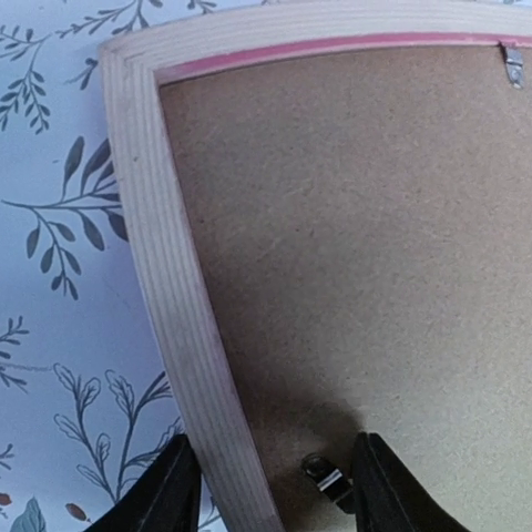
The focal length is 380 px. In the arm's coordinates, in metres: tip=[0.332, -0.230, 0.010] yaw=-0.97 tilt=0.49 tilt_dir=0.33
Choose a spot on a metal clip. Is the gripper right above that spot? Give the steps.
Metal clip: at (512, 55)
Spot straight below the gripper: (275, 447)
Offset right in the picture ≈ 0.093 m
Offset up in the picture ≈ 0.130 m
Picture right, in the arm's axes = (cos(yaw), sin(yaw)) = (cos(-0.97), sin(-0.97)) = (0.565, -0.825)
Picture up, in the arm's axes = (-sin(yaw), cos(yaw)) = (0.825, 0.565)
Move = offset right × picture right + offset up × picture up = 0.093 × (0.565, -0.825) + 0.130 × (0.825, 0.565) = (0.160, -0.003) m
Goal = tip + move = (0.332, -0.230) + (0.160, -0.003) = (0.492, -0.233) m
Length of the move = √(0.160² + (-0.003)²) = 0.160 m
Lined up (within 0.02 m)? 0.160 ≥ 0.02, so no
